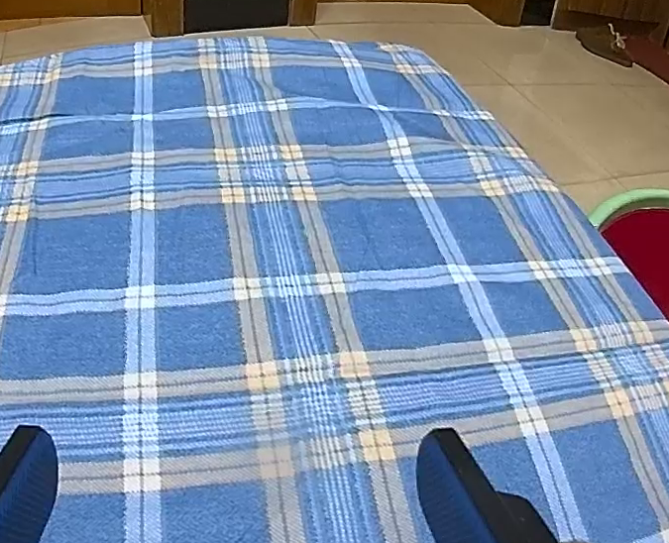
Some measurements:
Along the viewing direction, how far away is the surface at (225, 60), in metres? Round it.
0.41 metres
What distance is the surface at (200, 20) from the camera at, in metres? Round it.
1.78 metres
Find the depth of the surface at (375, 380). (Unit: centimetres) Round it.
24 centimetres
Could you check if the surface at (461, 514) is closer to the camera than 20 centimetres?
Yes
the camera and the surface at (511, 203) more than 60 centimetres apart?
No
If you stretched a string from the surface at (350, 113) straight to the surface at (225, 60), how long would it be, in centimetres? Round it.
11 centimetres
